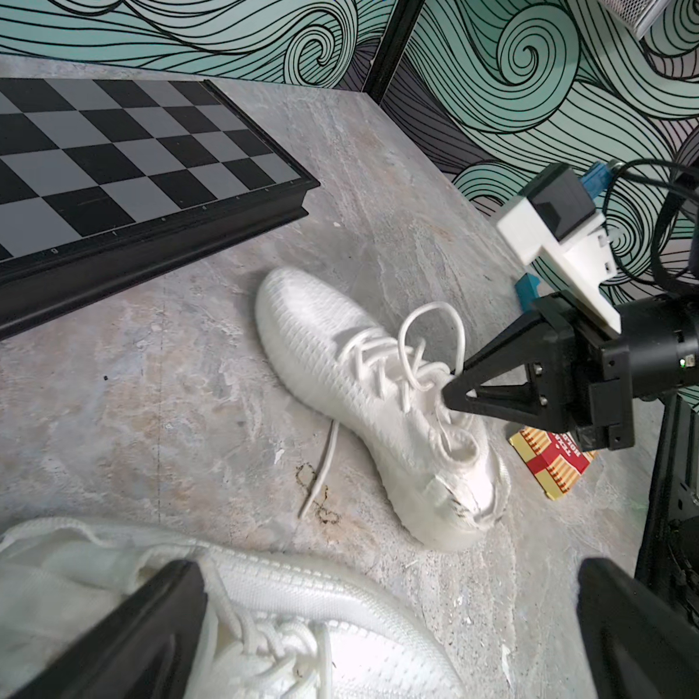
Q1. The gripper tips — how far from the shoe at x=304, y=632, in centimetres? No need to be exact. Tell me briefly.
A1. The shoe at x=304, y=632 is located 12 cm from the end effector's fingertips.

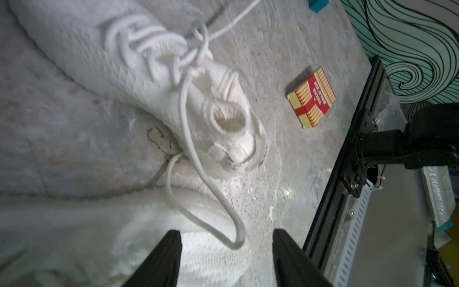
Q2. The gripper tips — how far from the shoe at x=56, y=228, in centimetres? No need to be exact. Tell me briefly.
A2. The shoe at x=56, y=228 is located 12 cm from the end effector's fingertips.

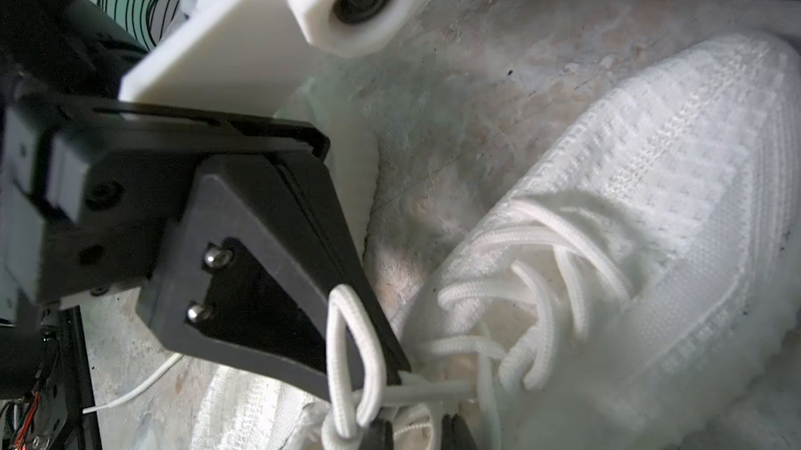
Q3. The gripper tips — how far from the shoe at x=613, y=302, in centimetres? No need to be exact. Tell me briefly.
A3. The shoe at x=613, y=302 is located 7 cm from the end effector's fingertips.

